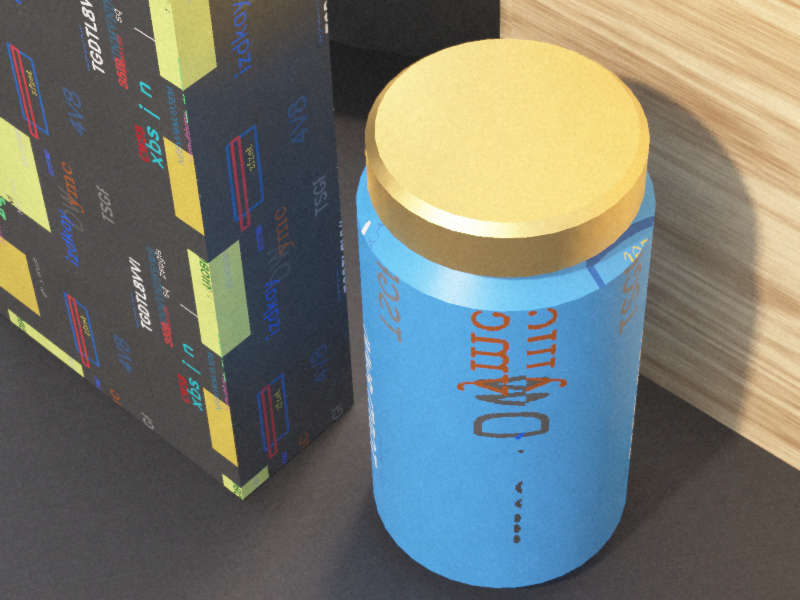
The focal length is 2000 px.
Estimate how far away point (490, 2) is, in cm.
54.2
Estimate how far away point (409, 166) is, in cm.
38.1
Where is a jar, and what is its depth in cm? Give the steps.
Pixel: (503, 306)
Endpoints: (363, 313), (644, 313)
Apparent size = 644 - 363 = 281 px
Actual size ≈ 5.8 cm
Distance = focal length * actual size / apparent size = 2000 * 5.8 / 281 = 41.3 cm
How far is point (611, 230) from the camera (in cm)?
38.0
